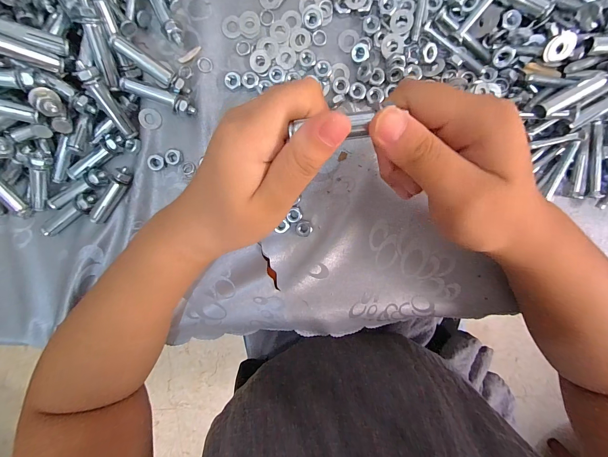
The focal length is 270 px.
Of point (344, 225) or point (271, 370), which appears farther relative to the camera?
point (271, 370)

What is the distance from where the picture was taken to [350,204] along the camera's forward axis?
0.229 m

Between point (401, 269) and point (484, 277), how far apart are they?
0.229ft

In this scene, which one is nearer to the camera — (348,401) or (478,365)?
(348,401)

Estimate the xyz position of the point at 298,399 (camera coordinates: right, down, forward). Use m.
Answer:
(-0.006, 0.181, 0.290)

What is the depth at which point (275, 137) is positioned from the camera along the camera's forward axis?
12.2 centimetres

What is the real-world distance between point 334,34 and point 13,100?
245mm

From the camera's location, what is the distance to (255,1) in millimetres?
213

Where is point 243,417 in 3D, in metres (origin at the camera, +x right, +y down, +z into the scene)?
(-0.057, 0.177, 0.256)

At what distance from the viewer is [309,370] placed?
1.105 feet

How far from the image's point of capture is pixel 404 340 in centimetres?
33.1

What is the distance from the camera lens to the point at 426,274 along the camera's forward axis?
234mm

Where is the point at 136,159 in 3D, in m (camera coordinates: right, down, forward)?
(-0.141, -0.058, 0.230)

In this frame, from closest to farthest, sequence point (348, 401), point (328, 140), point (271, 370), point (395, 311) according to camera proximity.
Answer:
point (328, 140)
point (395, 311)
point (348, 401)
point (271, 370)

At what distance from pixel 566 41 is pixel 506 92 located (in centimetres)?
4.1

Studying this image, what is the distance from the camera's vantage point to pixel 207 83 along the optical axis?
22.0cm

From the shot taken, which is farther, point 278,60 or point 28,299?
point 28,299

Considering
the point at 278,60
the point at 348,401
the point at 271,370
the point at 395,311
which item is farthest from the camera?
the point at 271,370

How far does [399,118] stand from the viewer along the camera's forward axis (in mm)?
116

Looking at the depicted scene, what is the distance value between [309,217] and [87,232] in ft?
0.646

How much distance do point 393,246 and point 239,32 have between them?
21.3cm

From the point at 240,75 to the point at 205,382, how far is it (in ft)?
3.898

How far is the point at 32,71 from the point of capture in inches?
7.14
